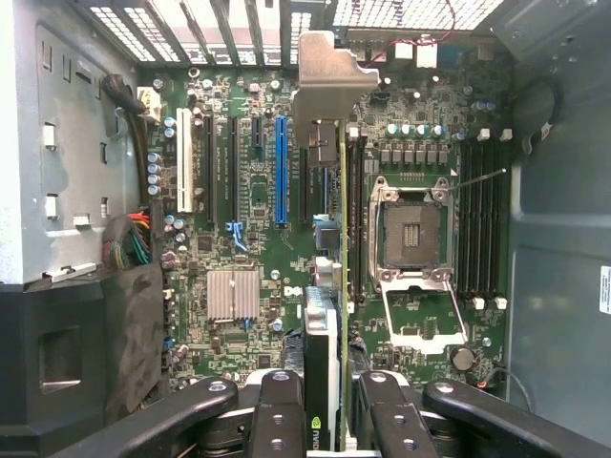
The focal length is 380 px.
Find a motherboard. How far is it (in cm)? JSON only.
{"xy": [242, 197], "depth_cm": 32.8}
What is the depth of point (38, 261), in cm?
19.3
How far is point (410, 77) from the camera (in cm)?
32.8
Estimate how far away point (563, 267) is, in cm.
27.5
